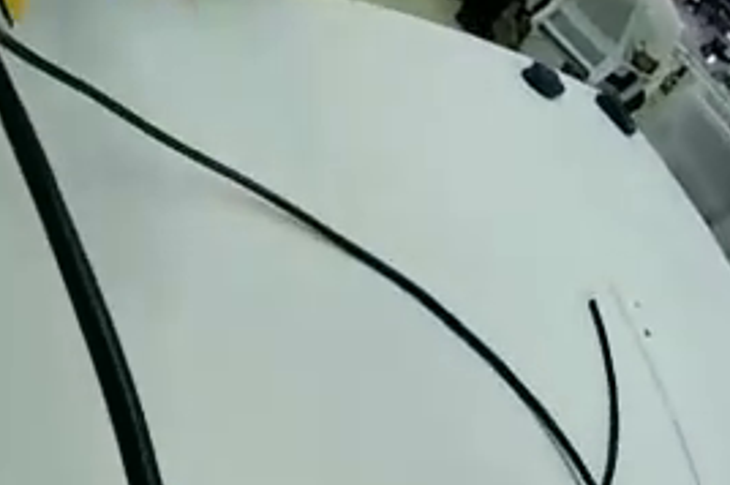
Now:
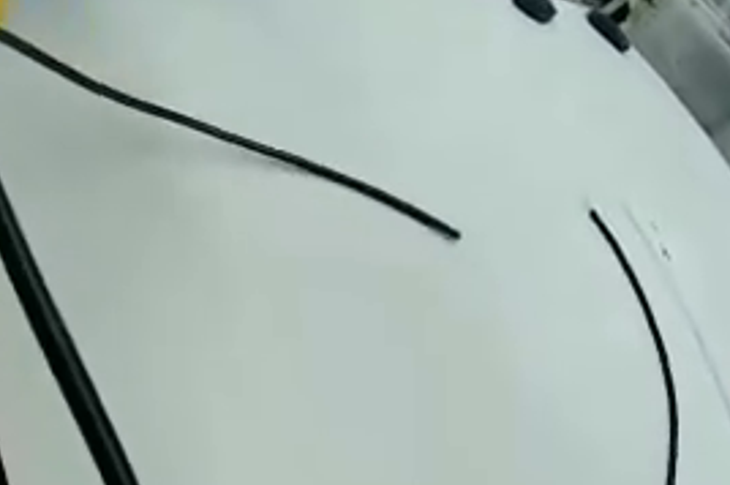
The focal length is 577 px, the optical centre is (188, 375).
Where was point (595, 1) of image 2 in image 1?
[610, 86]
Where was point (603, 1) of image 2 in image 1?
[619, 87]
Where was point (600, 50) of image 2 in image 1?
[605, 131]
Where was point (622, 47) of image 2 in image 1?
[628, 130]
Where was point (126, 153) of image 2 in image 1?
[111, 180]
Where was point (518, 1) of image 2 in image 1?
[527, 74]
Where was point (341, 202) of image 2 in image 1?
[321, 253]
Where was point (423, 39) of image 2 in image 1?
[427, 103]
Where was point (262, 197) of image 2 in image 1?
[241, 239]
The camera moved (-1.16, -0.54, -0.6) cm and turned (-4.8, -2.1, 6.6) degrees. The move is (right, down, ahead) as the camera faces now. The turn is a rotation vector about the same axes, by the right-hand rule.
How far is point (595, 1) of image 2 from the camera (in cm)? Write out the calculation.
In image 1: (610, 86)
Lens distortion: too large to triangulate
Estimated depth ≈ 164.1 cm
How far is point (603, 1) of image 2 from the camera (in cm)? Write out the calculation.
In image 1: (619, 87)
Lens distortion: too large to triangulate
Estimated depth ≈ 165.1 cm
